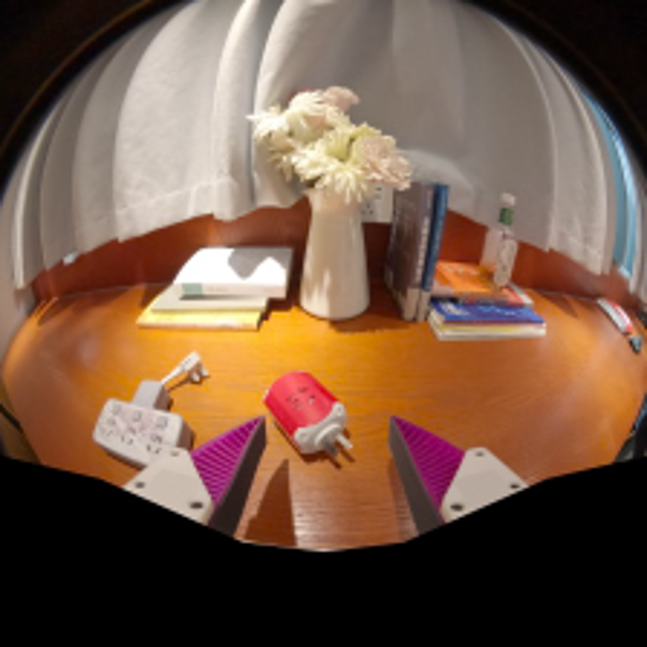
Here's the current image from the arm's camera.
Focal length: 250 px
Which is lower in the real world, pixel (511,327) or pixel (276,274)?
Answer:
pixel (511,327)
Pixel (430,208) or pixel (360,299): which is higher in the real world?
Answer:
pixel (430,208)
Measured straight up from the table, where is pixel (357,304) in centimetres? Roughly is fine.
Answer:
2
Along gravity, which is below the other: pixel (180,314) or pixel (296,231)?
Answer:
pixel (180,314)
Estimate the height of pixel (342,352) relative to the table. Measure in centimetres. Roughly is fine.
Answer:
0
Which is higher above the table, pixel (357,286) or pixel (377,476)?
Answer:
pixel (357,286)
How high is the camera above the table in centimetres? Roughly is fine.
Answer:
25
